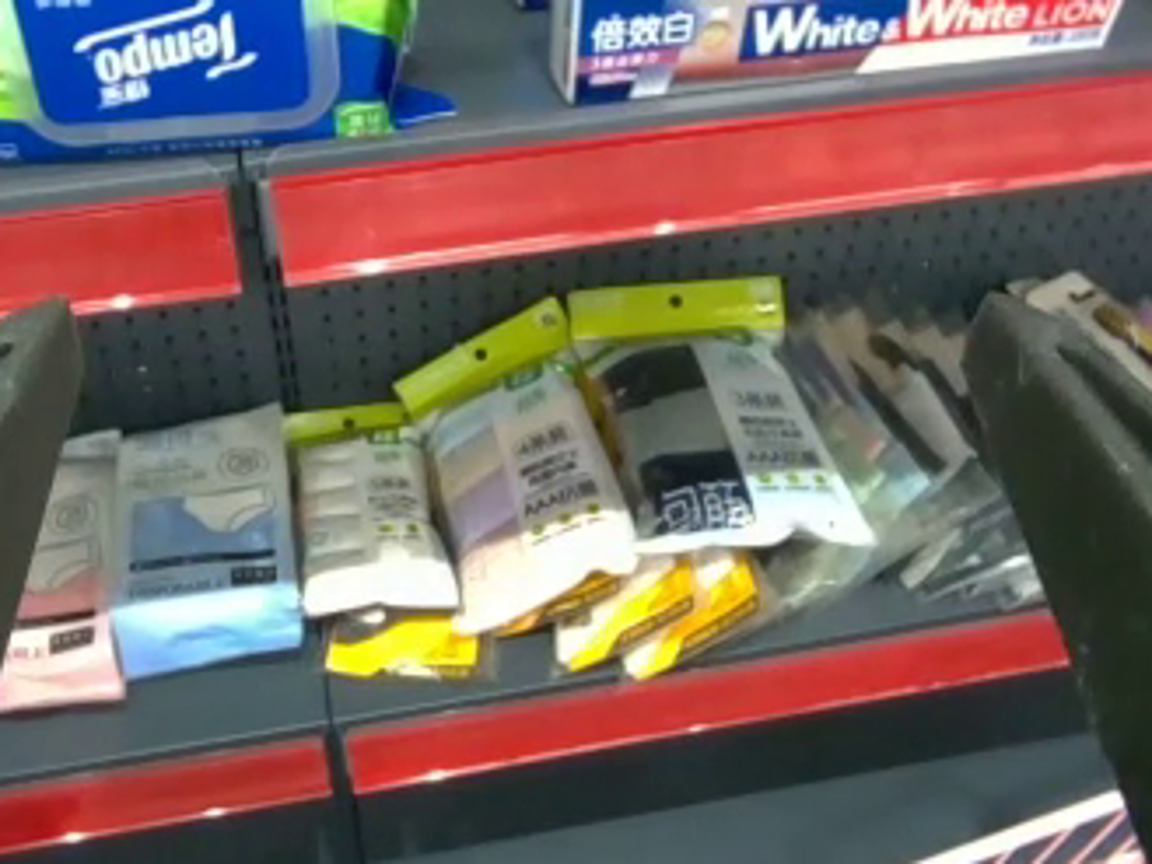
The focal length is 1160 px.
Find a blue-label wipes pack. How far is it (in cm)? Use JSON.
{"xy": [208, 582], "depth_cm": 75.1}
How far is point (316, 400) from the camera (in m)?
0.874
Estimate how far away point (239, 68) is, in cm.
41.0
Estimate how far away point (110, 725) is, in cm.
73.0
